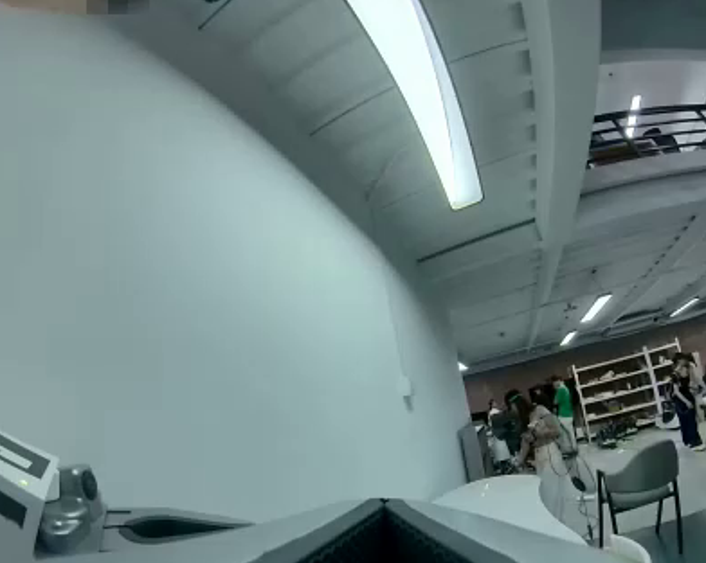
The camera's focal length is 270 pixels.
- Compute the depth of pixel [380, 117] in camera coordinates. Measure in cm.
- 137.3 cm
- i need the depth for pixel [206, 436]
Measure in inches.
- 16.3 in
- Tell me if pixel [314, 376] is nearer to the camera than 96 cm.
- yes
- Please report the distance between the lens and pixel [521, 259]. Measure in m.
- 2.623 m
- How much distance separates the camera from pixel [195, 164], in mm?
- 672 mm
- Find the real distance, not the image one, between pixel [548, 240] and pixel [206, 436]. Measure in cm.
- 252.1 cm
